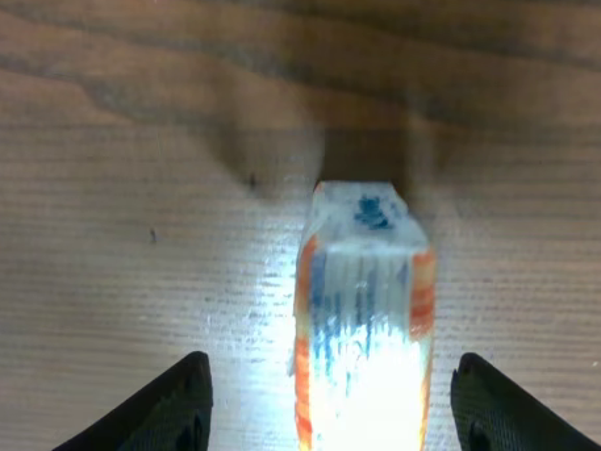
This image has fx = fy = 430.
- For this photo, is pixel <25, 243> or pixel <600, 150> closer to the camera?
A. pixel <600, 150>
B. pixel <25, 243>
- A
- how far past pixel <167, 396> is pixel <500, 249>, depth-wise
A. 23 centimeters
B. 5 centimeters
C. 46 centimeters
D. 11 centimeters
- B
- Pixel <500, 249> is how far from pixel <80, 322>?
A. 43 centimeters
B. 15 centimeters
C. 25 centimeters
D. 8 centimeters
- B
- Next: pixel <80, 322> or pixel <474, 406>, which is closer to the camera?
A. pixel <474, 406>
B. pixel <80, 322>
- A
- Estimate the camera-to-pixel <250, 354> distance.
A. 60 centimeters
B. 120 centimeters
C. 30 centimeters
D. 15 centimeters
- D
